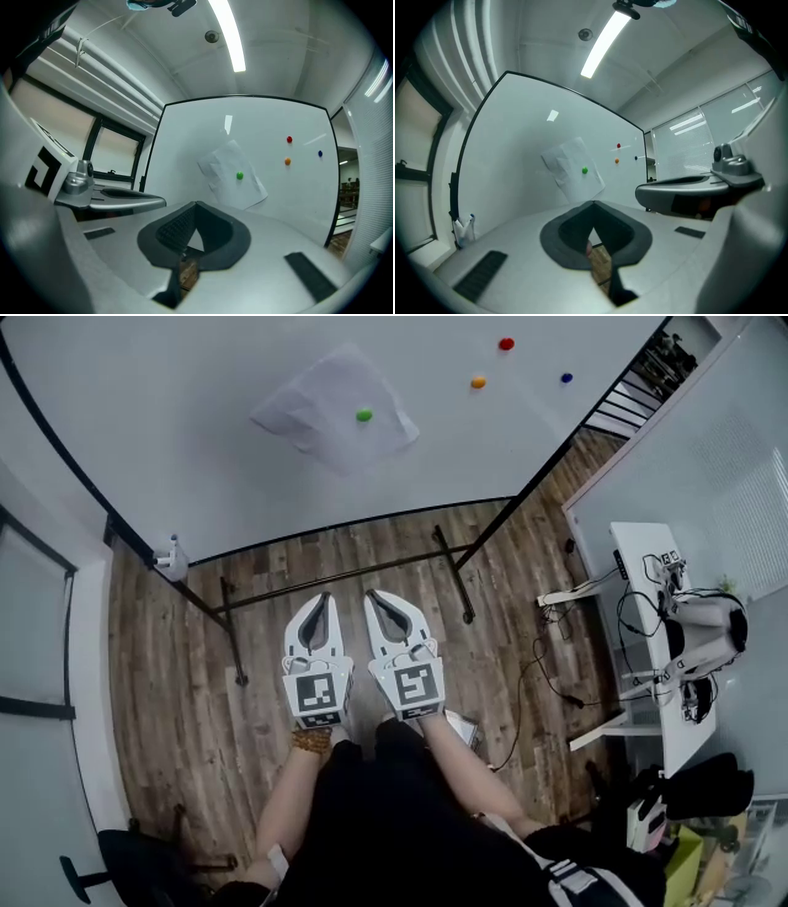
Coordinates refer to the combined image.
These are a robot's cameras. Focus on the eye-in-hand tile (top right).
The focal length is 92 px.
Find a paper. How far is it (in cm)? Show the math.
Location: (573, 169)
Opposite edges: (555, 181), (593, 162)
Span in the image = sqrt((593 - 555)^2 + (181 - 162)^2) = 42 px
Actual span: about 20.5 cm
Depth = focal length * actual span / span in the image = 92 * 20.5 / 42 = 44.9 cm
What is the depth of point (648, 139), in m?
2.106
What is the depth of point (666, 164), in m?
1.581
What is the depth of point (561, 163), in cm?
39.1
